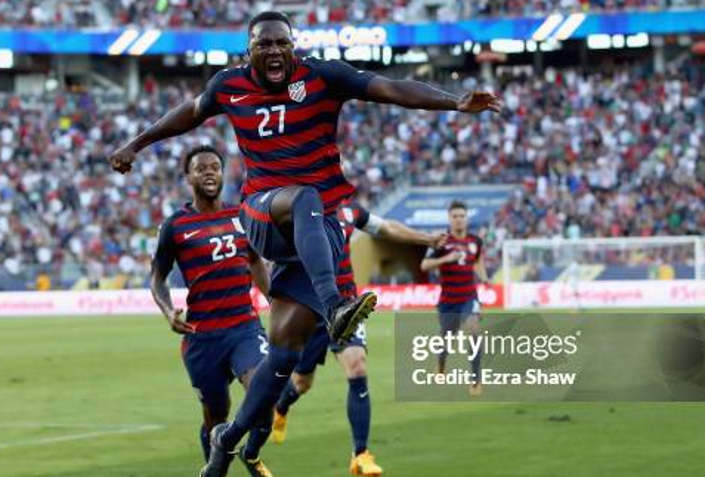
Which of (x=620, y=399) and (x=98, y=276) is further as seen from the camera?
(x=98, y=276)

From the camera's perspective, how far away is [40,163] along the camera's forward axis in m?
55.9

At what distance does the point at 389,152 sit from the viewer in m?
56.7

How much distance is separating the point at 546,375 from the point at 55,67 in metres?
44.6

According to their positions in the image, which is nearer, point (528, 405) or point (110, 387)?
point (528, 405)

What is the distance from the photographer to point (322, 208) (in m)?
8.99

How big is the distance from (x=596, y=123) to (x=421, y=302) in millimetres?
12481

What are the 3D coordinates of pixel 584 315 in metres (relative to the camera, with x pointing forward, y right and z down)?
(36.38, 5.35, 1.77)

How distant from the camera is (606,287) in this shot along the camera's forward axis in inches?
1762

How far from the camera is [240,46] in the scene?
60.2m

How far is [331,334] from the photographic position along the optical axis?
848 centimetres

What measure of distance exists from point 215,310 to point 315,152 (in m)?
2.76

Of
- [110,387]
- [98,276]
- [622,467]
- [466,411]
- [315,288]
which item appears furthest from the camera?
[98,276]

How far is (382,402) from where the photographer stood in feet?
65.6

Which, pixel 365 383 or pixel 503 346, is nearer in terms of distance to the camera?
pixel 365 383

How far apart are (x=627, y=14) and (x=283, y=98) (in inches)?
1912

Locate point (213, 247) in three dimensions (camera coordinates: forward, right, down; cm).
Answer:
(1159, -103, 7)

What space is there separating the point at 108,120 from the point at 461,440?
4511 cm

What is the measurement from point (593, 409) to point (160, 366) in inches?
435

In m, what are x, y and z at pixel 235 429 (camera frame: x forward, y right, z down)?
(9.64, -0.72, 1.17)

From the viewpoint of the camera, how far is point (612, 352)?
977 inches

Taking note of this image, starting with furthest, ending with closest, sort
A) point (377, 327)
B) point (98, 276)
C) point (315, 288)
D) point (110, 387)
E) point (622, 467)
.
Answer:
point (98, 276) → point (377, 327) → point (110, 387) → point (622, 467) → point (315, 288)

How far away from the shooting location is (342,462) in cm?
1361
